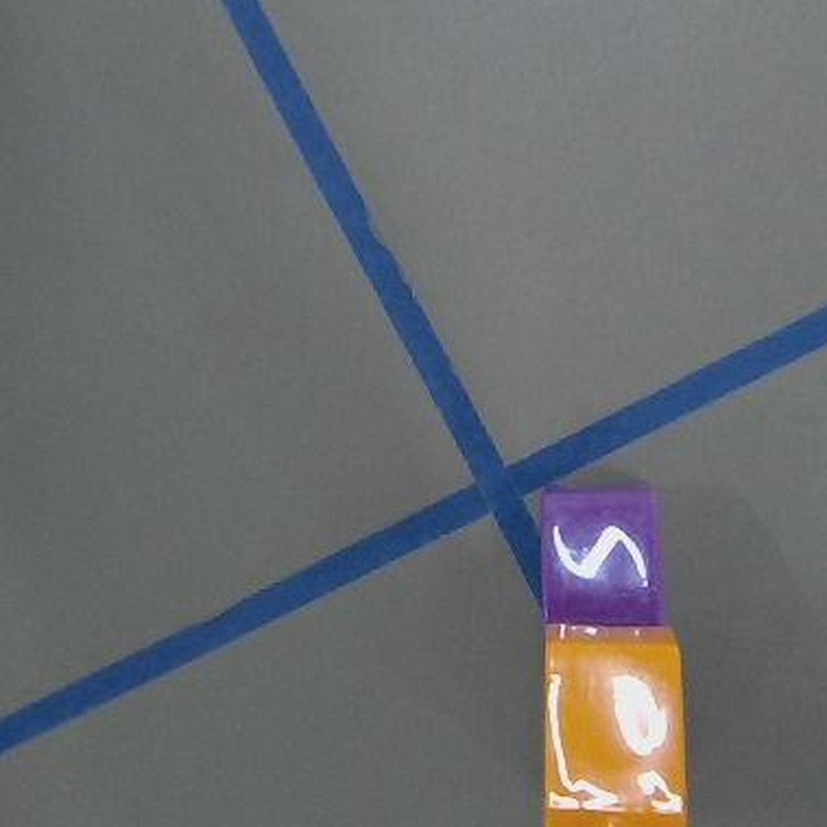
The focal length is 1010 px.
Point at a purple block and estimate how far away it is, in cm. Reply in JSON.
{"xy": [601, 561], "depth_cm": 26.3}
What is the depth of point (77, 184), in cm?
31.1
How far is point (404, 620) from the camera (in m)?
0.299
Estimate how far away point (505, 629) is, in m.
0.295
